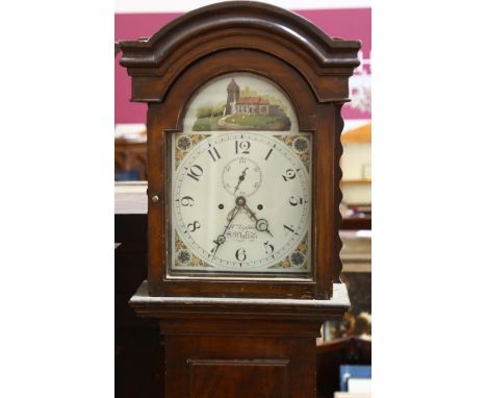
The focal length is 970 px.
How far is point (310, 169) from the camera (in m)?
2.124
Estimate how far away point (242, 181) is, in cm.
214.8
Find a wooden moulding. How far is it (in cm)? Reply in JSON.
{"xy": [239, 314], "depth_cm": 212.2}
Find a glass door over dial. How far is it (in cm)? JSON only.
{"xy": [241, 183], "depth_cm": 214.9}
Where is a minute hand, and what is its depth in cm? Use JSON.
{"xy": [222, 235], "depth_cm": 216.0}
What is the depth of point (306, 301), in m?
2.097
